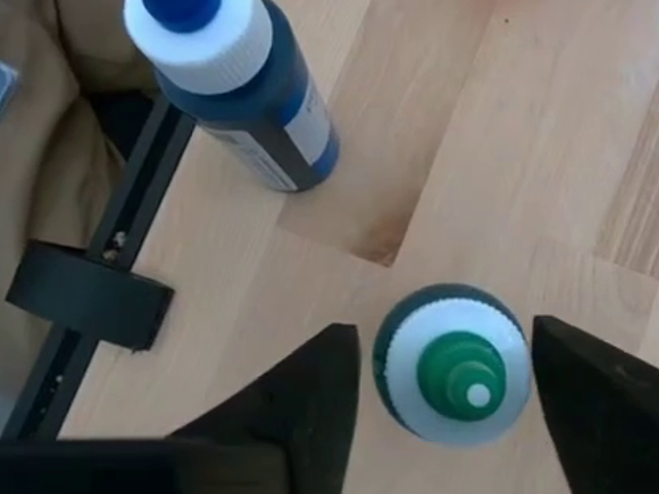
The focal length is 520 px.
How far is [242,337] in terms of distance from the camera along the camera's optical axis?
0.196m

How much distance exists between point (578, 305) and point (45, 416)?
199 millimetres

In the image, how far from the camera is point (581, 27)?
0.623 ft

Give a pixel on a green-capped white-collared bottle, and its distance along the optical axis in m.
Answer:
(453,383), 0.083 m

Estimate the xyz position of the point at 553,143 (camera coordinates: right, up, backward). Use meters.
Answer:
(0.084, 0.039, -0.186)

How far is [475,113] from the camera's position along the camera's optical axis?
0.192m

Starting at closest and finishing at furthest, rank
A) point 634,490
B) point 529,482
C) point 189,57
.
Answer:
point 634,490 < point 189,57 < point 529,482

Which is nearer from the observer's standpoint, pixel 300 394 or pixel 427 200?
pixel 300 394

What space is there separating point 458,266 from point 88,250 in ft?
0.465

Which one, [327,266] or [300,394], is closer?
[300,394]

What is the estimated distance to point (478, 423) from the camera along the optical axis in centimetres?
8.8

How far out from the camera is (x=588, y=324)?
0.176 meters

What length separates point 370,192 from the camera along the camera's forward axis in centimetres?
19.5

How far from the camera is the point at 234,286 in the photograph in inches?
7.84

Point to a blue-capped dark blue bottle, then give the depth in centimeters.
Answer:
(231,62), 11.2 centimeters

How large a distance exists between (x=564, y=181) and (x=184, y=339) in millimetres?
153

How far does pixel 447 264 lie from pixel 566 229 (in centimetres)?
4.6

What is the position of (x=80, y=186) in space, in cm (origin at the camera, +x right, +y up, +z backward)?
(-17.1, 4.2, -38.6)

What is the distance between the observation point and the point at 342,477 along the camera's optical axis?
90 millimetres
